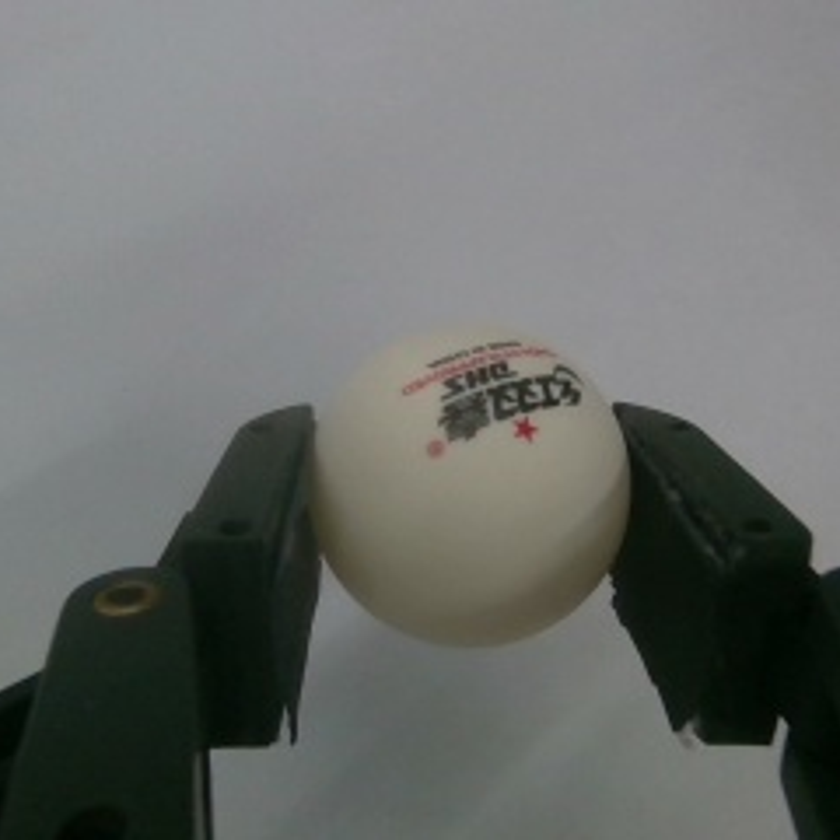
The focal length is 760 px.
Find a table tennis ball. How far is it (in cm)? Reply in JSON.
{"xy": [467, 460], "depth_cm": 6.7}
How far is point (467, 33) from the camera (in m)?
0.25
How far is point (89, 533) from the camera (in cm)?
15.3
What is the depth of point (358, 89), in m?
0.23
